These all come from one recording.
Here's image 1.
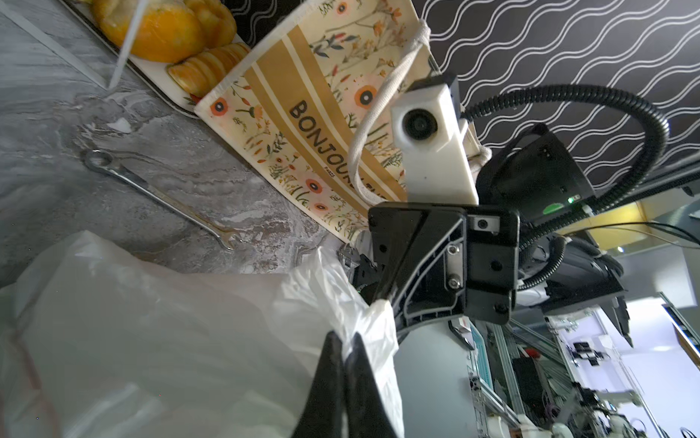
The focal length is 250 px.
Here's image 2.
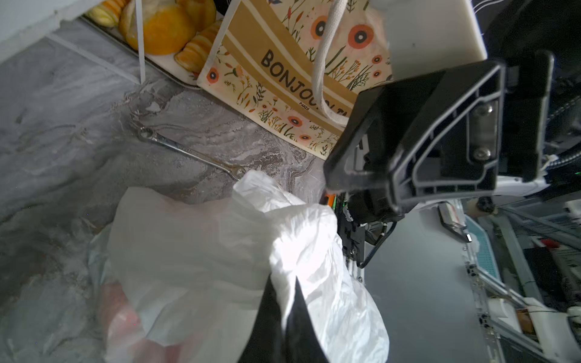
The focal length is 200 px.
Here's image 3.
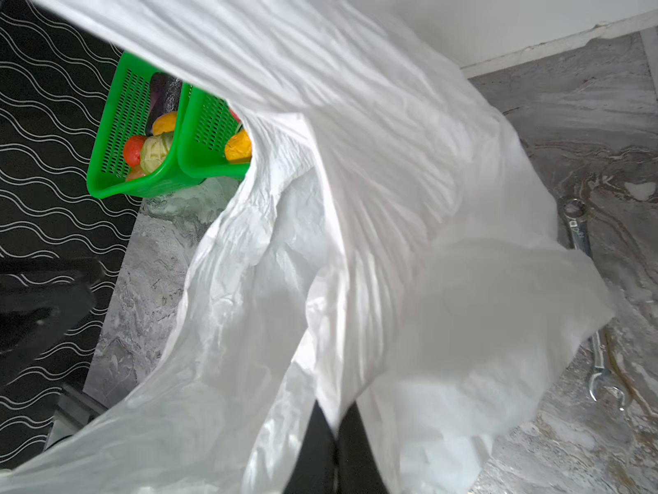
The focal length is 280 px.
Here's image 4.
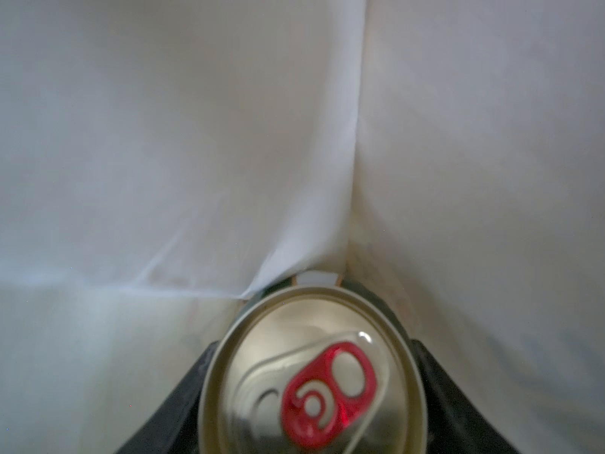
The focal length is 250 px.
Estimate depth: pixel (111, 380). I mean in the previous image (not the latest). 52.9 centimetres
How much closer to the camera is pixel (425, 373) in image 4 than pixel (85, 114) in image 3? 49.9 centimetres
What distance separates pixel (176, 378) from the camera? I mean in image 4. 15.0 centimetres
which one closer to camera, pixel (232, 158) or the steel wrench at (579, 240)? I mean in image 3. The steel wrench at (579, 240)
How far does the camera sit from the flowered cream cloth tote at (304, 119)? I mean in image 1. 33.4 centimetres
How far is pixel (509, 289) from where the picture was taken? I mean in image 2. 64.3 centimetres
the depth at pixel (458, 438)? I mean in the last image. 7.3 centimetres
